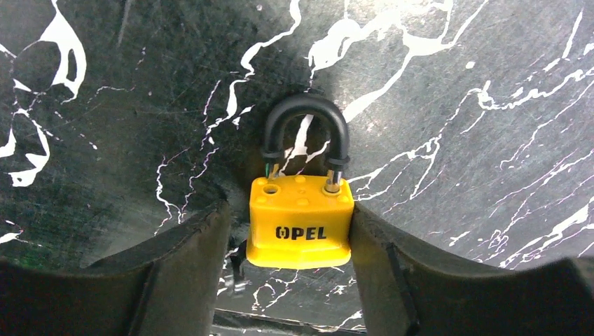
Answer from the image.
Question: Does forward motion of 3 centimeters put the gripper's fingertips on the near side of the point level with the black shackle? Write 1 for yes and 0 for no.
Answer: 0

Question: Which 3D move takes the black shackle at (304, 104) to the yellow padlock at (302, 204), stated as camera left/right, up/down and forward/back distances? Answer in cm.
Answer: 0 to the left, 4 down, 1 forward

